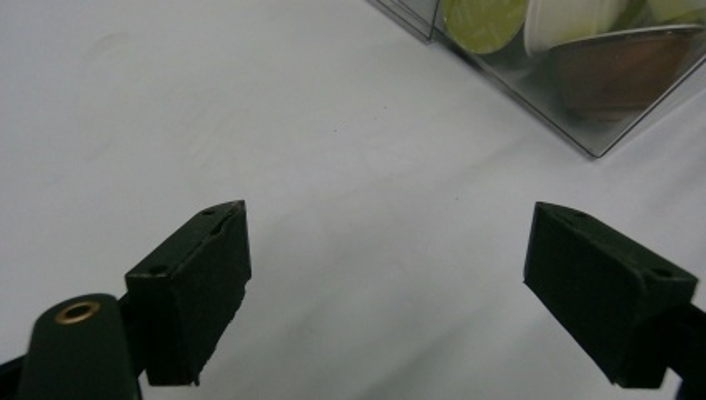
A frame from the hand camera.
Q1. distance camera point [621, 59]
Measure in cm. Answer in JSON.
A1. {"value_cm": 21.6}

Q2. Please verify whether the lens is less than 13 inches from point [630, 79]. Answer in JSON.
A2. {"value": true}

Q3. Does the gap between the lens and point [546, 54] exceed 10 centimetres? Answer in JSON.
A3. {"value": true}

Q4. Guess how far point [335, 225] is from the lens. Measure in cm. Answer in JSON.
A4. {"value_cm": 21.0}

